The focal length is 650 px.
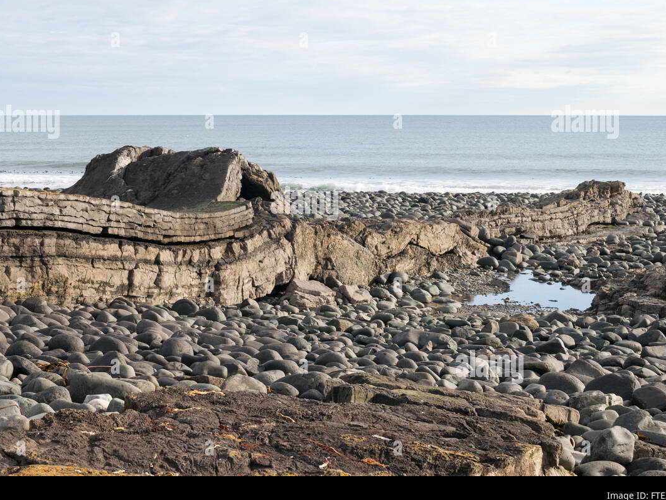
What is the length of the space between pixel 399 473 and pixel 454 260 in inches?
366

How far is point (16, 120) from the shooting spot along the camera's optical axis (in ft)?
54.0

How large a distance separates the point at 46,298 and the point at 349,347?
3195mm

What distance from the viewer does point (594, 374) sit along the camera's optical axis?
221 inches

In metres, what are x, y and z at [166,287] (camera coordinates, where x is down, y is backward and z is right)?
(0.45, -7.72, -1.99)

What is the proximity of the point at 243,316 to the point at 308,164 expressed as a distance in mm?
36187

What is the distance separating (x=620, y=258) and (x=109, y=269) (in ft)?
32.1

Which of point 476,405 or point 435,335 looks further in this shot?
point 435,335

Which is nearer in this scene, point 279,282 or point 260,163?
point 279,282

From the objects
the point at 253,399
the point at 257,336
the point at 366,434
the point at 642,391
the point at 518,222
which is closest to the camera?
the point at 366,434

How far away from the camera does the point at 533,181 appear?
33840mm

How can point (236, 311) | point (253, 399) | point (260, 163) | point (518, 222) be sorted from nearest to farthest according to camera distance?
point (253, 399), point (236, 311), point (518, 222), point (260, 163)

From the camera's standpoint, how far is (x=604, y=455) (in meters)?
3.44

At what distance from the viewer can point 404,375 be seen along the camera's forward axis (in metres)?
5.14

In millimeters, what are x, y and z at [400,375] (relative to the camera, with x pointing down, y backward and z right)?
(992, -5240, 530)

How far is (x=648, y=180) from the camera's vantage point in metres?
34.4

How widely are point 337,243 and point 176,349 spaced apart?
5.01m

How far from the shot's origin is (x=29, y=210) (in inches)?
257

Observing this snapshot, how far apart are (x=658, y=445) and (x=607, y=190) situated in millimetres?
14833

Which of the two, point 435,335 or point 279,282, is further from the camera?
point 279,282

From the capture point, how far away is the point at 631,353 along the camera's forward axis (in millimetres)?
6554

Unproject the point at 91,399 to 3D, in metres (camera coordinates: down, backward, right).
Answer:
(0.82, -3.53, -1.32)

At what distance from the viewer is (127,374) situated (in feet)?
14.2
